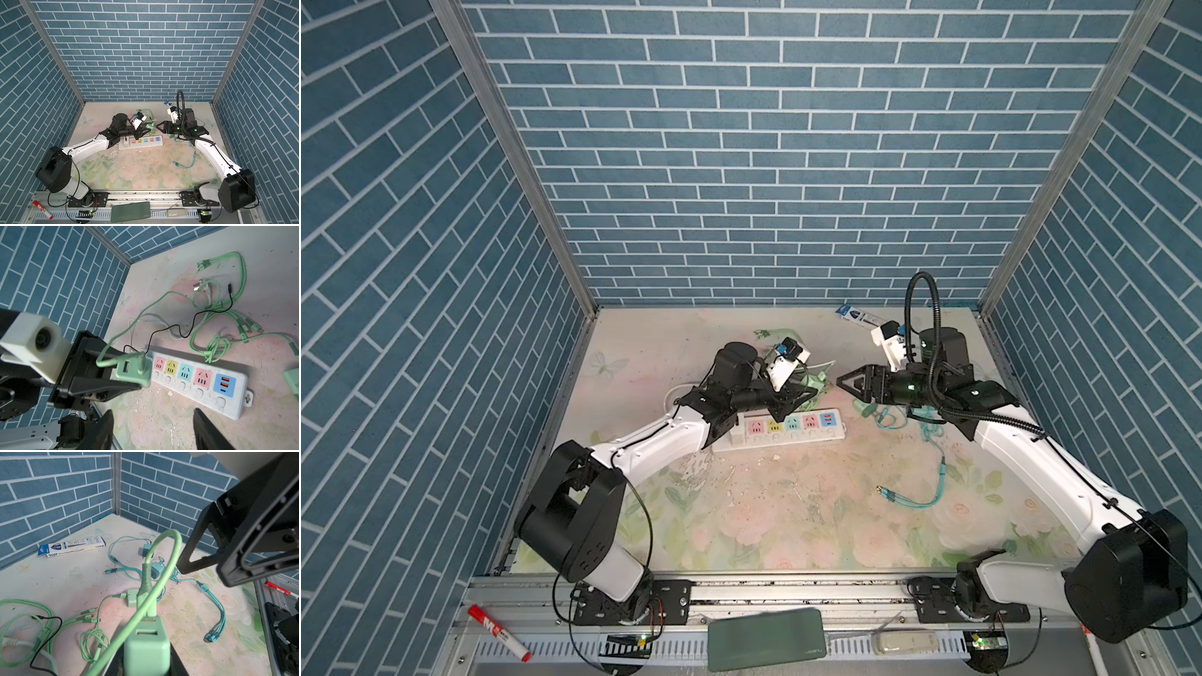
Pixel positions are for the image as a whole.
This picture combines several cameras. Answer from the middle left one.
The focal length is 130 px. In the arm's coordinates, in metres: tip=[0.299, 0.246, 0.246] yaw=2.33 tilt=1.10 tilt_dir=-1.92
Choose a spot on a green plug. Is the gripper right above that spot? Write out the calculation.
Green plug: at (133, 373)
Going straight down, the gripper lands at: (223, 410)
Gap right in the picture ≈ -0.035 m
Gap up in the picture ≈ 0.037 m
Picture right, in the arm's axes = (cos(yaw), sin(yaw)) = (cos(2.33), sin(2.33)) = (-0.688, 0.725)
Picture up, in the arm's axes = (-sin(yaw), cos(yaw)) = (-0.725, -0.688)
Move = gap right × picture right + gap up × picture up = -0.035 × (-0.688, 0.725) + 0.037 × (-0.725, -0.688) = (-0.003, -0.051) m
Goal = tip + move = (0.299, 0.246) + (-0.003, -0.051) = (0.296, 0.195) m
Distance to move = √((-0.003)² + (-0.051)²) = 0.051 m
Lined up (within 0.02 m)? 0.051 ≥ 0.02, so no
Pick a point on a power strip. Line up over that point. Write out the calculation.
Power strip: at (239, 379)
Going straight down, the gripper lands at: (223, 410)
Gap right in the picture ≈ 0.038 m
Gap up in the picture ≈ 0.048 m
Picture right, in the arm's axes = (cos(yaw), sin(yaw)) = (cos(2.33), sin(2.33)) = (-0.688, 0.725)
Picture up, in the arm's axes = (-sin(yaw), cos(yaw)) = (-0.725, -0.688)
Move = gap right × picture right + gap up × picture up = 0.038 × (-0.688, 0.725) + 0.048 × (-0.725, -0.688) = (-0.061, -0.005) m
Goal = tip + move = (0.299, 0.246) + (-0.061, -0.005) = (0.238, 0.241) m
Distance to move = √((-0.061)² + (-0.005)²) = 0.061 m
Lined up to begin with (within 0.02 m)? 0.061 ≥ 0.02, so no
